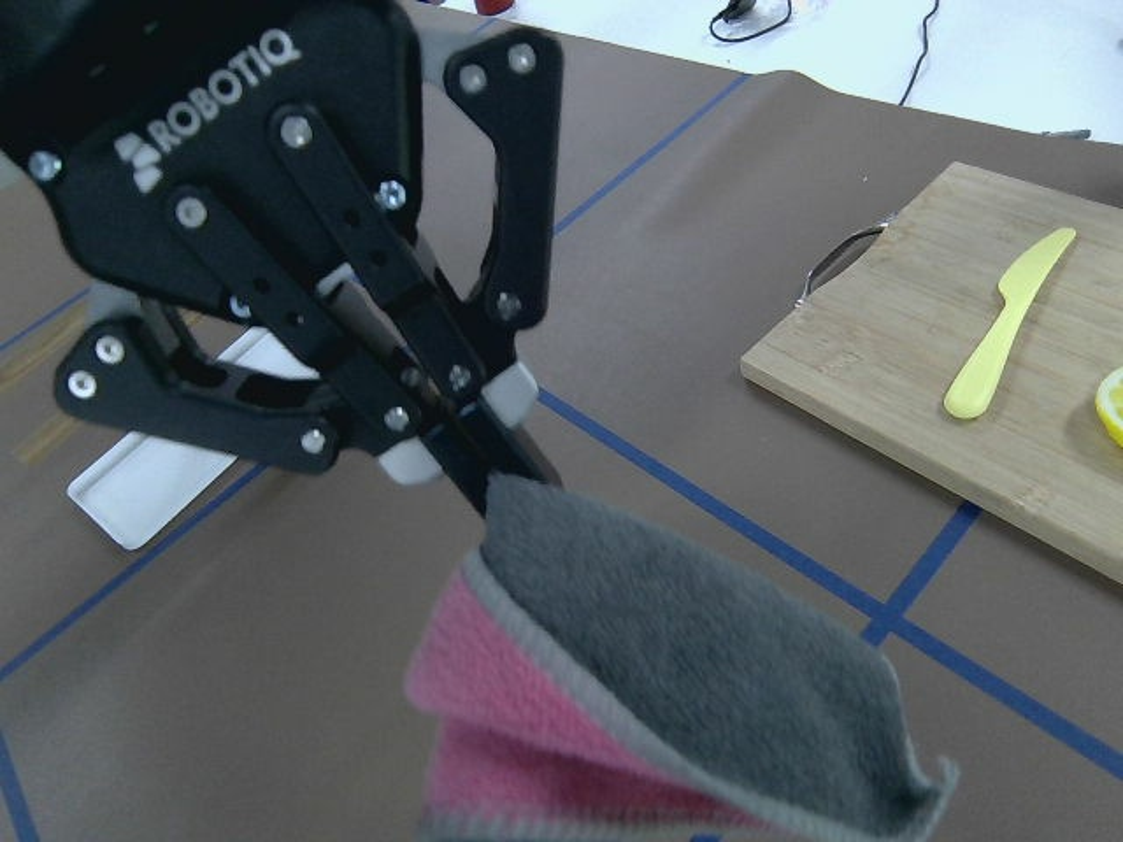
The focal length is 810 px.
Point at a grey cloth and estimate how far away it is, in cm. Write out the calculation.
Pixel: (739, 688)
Endpoints: (486, 538), (941, 810)
Span in the image = √((941 − 486)² + (810 − 538)²) = 530 px
Real span ≈ 11.7 cm
Distance from the camera = focal length × real span ÷ span in the image = 810 × 11.7 ÷ 530 = 17.9 cm
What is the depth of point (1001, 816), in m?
0.338
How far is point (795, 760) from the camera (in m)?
0.170
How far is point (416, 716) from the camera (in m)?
0.437
